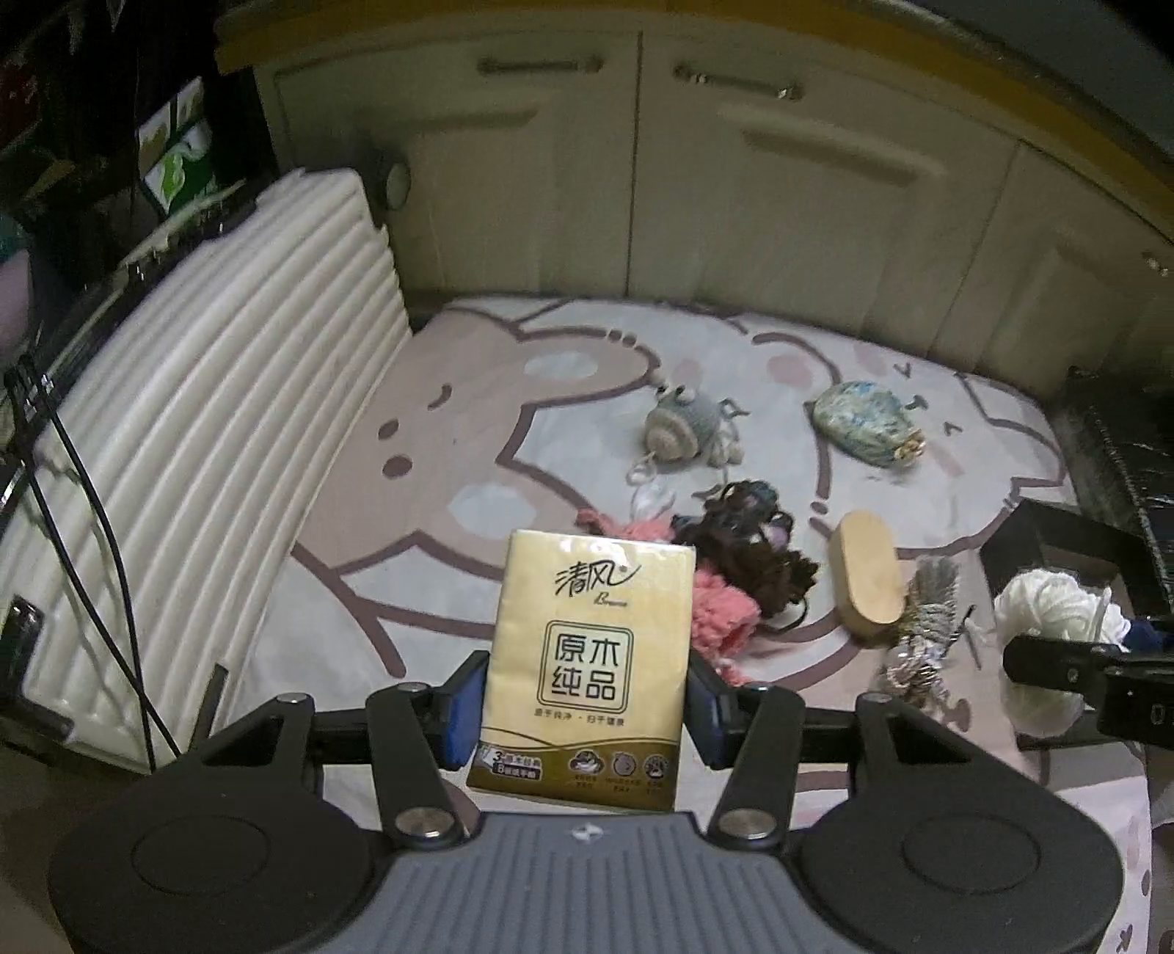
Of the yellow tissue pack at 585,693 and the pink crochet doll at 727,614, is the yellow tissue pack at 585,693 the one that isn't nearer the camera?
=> no
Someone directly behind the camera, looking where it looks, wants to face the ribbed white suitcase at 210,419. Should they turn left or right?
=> left
